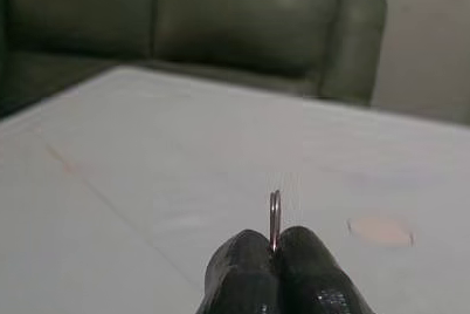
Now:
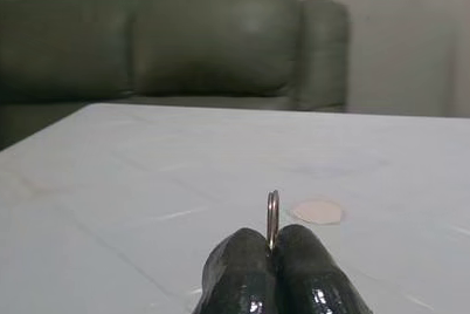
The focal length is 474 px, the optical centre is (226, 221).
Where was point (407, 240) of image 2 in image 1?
out of view
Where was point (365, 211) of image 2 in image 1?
[429, 236]
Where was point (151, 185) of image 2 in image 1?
[195, 175]
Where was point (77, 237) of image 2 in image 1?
[120, 230]
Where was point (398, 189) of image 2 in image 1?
[459, 213]
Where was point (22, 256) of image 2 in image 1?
[61, 246]
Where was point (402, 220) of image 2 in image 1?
out of view
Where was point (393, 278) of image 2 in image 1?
out of view
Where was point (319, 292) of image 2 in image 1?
on the gripper
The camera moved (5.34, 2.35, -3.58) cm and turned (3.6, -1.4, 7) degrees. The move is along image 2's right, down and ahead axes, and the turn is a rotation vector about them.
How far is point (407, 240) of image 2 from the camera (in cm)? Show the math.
In image 1: out of view, so can't triangulate
Depth ≈ 35.6 cm
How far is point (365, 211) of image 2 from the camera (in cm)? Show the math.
In image 1: (429, 236)
Lens distortion: small
Corrected for the turn = (429, 236) rotated by (-3.6, 1.4, -7) degrees = (445, 240)
Shift in x = 445 - 365 = 80 px
Pixels from centre = 445 - 226 = 219 px
Depth = (focal length * move right - pixels from centre * move ahead) / shift = (474 * 5.34 - 219 * (-3.58)) / 80 = (2531.16 - (-784.02)) / 80 = 3315.18 / 80 = 41.4 cm
